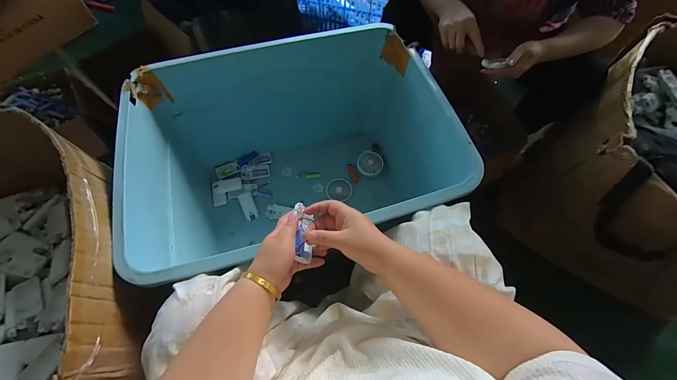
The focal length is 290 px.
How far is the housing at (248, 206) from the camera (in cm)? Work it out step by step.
Edge pixels: (243, 192), (253, 219)
Physical size: about 9.4 cm
Size in pixels = sqrt((253 - 243)^2 + (219 - 192)^2) = 29 px
Distance from the camera = focal length * physical size / size in pixels = 290 * 9.4 / 29 = 94.0 cm
